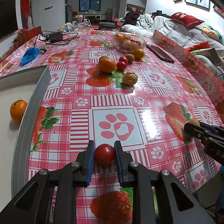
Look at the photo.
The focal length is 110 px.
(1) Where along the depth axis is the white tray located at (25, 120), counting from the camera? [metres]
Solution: 0.100m.
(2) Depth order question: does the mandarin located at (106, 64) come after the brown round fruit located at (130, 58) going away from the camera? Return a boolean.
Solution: False
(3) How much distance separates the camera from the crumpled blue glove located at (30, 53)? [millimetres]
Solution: 261mm.
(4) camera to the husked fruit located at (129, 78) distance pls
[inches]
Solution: 7.5in.
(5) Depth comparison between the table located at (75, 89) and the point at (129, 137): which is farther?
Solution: The table located at (75, 89).
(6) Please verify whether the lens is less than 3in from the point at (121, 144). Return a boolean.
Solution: False
